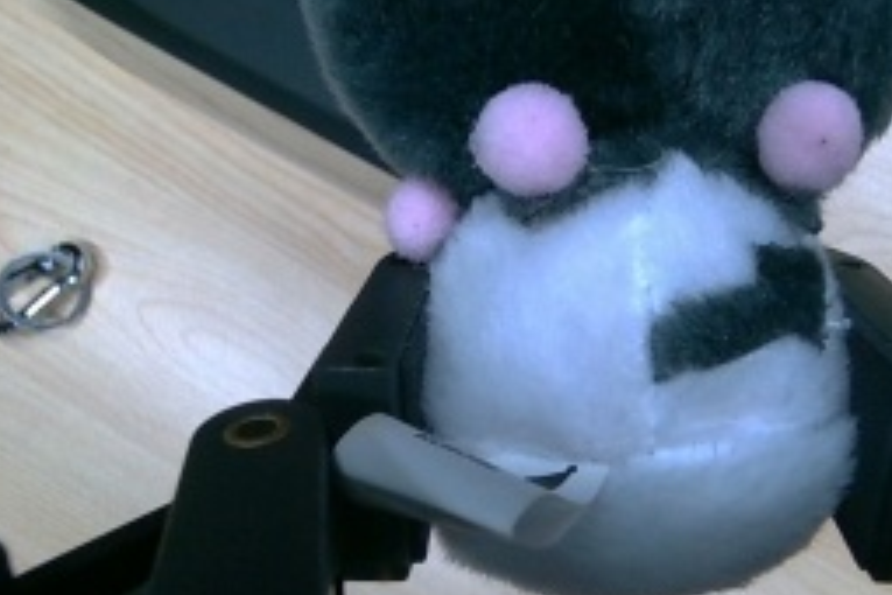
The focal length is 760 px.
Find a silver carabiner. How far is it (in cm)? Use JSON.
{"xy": [40, 299], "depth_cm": 29.1}
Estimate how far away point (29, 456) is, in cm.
29.4
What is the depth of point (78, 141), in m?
0.299
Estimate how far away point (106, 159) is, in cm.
29.8
